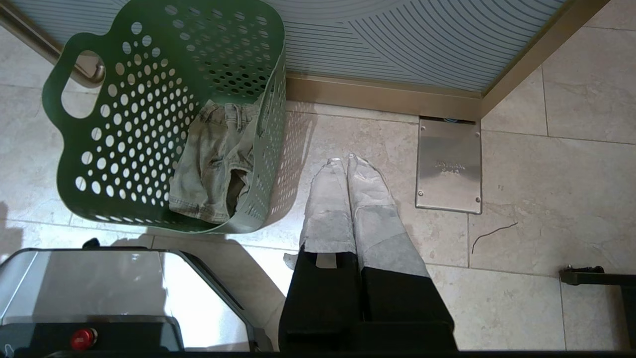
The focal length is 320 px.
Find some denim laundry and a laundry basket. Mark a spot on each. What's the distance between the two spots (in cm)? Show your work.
Denim laundry: at (210, 182), depth ≈ 71.1 cm
Laundry basket: at (189, 51), depth ≈ 65.6 cm
Offset in the image plane ≈ 26.9 cm
Depth offset = 71.1 - 65.6 = 5.5 cm
Distance = √(offset in the image plane² + depth offset²) = √(26.9² + 5.5²) = 27.5 cm
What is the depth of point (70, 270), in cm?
47.1
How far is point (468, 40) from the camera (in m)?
0.529
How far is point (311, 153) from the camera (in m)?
0.783
